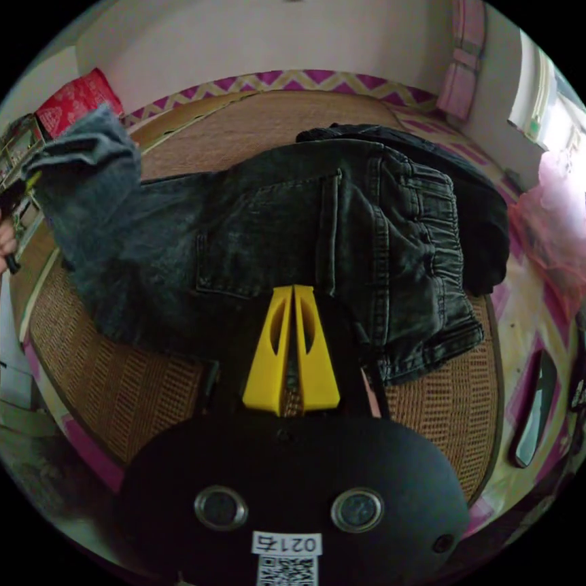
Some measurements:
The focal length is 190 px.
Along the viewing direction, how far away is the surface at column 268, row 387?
I'd say 6.4cm.
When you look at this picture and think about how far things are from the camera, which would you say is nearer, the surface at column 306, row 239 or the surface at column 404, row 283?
That's the surface at column 404, row 283.
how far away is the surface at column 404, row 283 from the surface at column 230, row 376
They're about 15.7cm apart.
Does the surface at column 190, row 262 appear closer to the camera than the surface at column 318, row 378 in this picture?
Nope.
